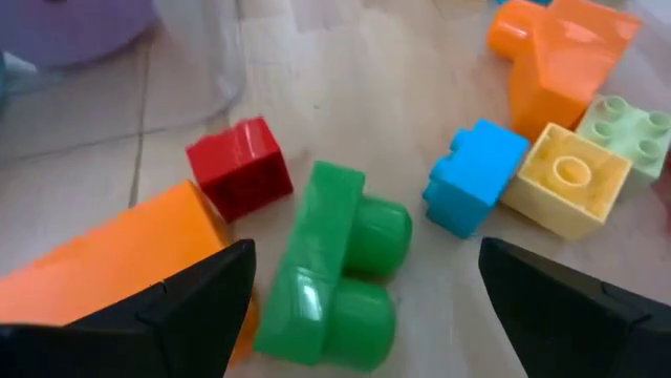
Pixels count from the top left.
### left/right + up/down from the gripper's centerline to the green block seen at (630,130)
10.6 centimeters to the right, then 3.3 centimeters up

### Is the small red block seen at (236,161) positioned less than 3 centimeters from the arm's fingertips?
no

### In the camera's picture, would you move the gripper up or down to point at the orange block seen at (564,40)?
up

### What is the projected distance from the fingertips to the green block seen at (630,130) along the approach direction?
approx. 3.8 centimeters

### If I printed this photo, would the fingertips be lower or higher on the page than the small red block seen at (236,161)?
lower

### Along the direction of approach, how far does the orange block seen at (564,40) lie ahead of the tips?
approx. 6.2 centimeters

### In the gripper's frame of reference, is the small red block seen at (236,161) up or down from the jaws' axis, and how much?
2.5 centimeters up

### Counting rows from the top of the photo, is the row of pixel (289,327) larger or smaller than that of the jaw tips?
larger

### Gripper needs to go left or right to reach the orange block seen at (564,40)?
right

